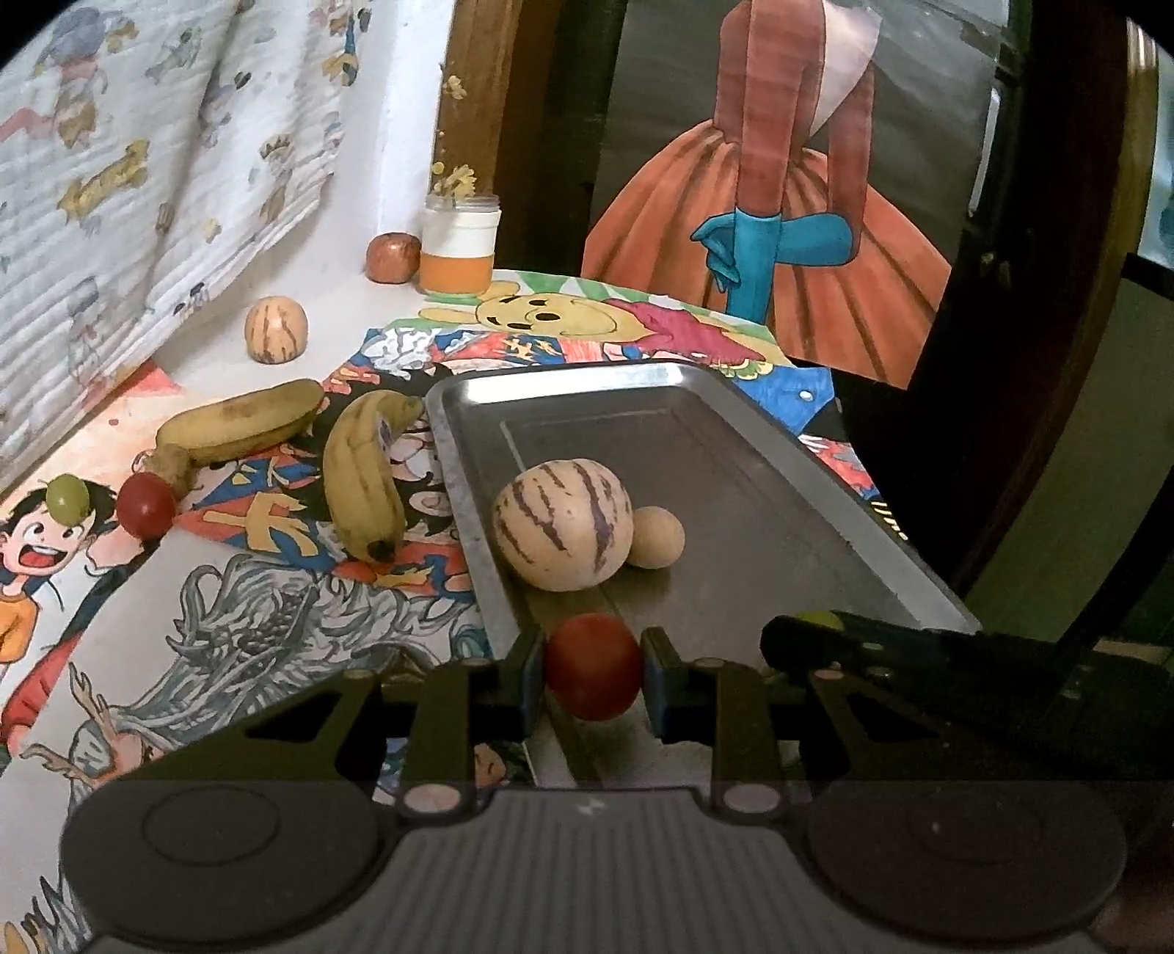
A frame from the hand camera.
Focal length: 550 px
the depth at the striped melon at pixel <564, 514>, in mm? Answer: The striped melon at pixel <564, 514> sits about 188 mm away.
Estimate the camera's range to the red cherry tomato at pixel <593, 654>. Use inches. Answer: It's roughly 5.0 in from the lens.
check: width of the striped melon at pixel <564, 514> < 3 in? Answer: yes
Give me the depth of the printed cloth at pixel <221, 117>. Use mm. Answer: 245 mm from the camera.
